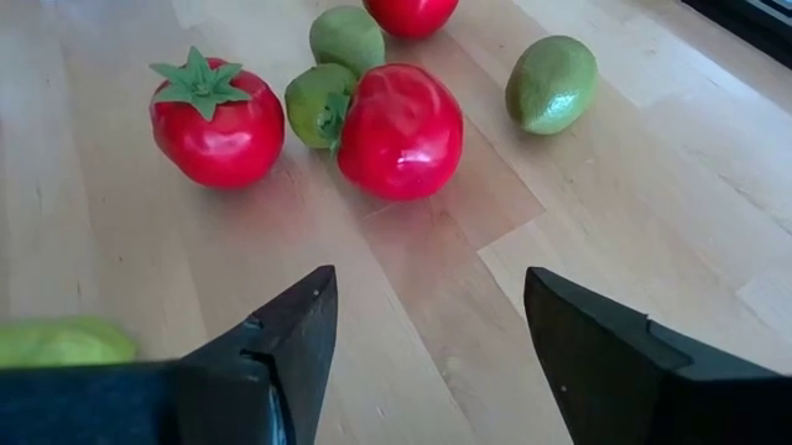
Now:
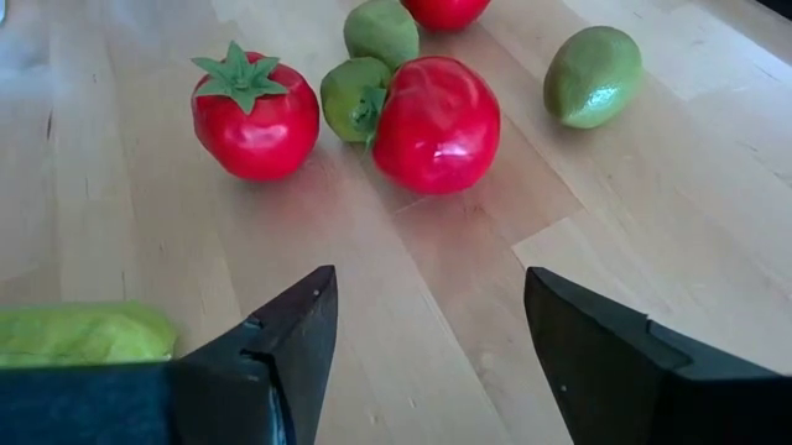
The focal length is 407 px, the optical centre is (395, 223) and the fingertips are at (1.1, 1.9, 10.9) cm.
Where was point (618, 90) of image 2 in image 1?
[575, 97]
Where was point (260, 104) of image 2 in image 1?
[222, 111]
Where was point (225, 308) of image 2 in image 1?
[188, 320]
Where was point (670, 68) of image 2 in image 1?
[624, 76]
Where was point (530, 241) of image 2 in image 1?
[495, 245]
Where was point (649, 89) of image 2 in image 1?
[604, 96]
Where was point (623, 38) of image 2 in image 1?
[579, 48]
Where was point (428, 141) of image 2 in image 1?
[392, 148]
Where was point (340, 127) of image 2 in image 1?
[306, 134]
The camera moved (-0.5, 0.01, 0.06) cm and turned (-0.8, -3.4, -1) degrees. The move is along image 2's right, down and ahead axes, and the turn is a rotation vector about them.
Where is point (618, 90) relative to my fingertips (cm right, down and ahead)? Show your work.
In image 1: (575, 97)
Lens distortion: small
Without the rotation = (575, 97) rotated by (0.8, 3.4, 1) degrees = (608, 90)
Shift in x = 608 - 618 = -10 px
Pixels from centre = 608 - 395 = 213 px
Depth = (focal length × move right - pixels from centre × move ahead) / shift = (407 × (-0.5) - 213 × 0.06) / (-10) = (-203.5 - 12.78) / (-10) = -216.28 / (-10) = 21.6 cm
Right of the camera ≈ 11.9 cm
Down from the camera ≈ -7.2 cm
From the fingertips = (right, down, depth) - fingertips = (11.9, -7.2, 21.6) - (1.1, 1.9, 10.9) = (10.8, -9.1, 10.7) cm
Between the fingers? no
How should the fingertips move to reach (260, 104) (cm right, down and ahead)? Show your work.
In image 1: (222, 111)
Lens distortion: small
Without the rotation = (222, 111) rotated by (0.8, 3.4, 1) degrees = (251, 105)
Shift in x = 251 - 260 = -9 px, too small to triangulate
Estimated depth ≈ 20.2 cm
Right of the camera = (x - centre x) × depth / focal length = (260 - 395) × 20.2 / 407 = -6.7 cm
Down from the camera = (y - centre y) × depth / focal length = (104 - 223) × 20.2 / 407 = -5.9 cm
From the fingertips = (right, down, depth) - fingertips = (-6.7, -5.9, 20.2) - (1.1, 1.9, 10.9) = (-7.8, -7.8, 9.3) cm
Between the fingers? no
